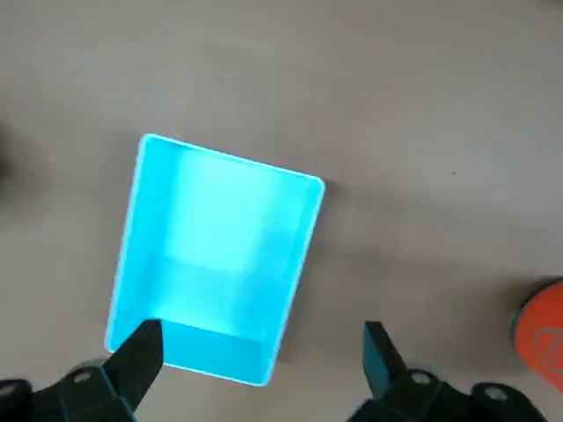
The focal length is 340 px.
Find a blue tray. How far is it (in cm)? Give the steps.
Position in the image: (220, 224)
Edge pixels: (182, 368), (234, 156)
Span in pixels = √((234 − 182)² + (368 − 156)²) = 218 px
Real span ≈ 33.2 cm
Depth = focal length × real span / span in pixels = 340 × 33.2 / 218 = 51.8 cm
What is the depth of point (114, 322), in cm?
48.6
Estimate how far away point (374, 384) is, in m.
0.12
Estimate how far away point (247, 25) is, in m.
0.50
